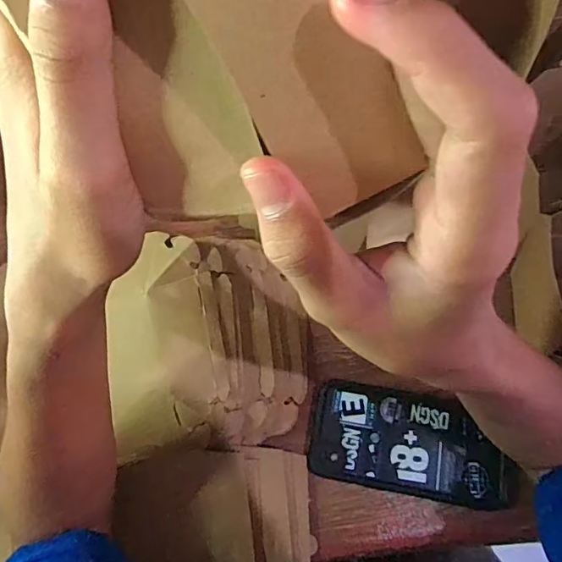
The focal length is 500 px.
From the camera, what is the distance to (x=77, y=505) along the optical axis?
28.8cm

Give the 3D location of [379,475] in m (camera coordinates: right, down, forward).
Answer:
(0.075, 0.147, 0.378)

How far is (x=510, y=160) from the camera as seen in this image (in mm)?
108

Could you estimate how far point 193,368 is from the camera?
367mm

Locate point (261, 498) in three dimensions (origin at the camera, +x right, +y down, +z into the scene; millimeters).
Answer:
(-14, 159, 365)

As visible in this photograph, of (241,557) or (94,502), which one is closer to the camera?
(94,502)

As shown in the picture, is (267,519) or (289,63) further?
(267,519)

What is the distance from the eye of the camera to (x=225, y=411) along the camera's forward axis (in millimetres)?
368

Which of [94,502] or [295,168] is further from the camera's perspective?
[94,502]

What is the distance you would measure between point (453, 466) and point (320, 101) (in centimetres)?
33.6

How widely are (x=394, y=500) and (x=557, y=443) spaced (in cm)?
14.4

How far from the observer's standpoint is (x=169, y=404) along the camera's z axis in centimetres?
36.1

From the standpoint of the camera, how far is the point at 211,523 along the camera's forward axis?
356 millimetres

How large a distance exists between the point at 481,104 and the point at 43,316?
15.9 cm

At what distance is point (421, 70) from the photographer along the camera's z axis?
0.100 m

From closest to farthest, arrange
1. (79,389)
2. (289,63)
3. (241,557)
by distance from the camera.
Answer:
1. (289,63)
2. (79,389)
3. (241,557)

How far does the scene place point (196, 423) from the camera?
36.4cm

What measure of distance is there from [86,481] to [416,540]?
0.243 metres

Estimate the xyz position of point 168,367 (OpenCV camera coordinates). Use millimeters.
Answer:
(-82, 63, 363)

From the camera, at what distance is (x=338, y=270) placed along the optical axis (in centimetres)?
14.8

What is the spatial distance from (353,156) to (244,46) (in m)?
0.041

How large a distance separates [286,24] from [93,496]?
28.8 centimetres

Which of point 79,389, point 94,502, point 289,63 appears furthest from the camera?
point 94,502
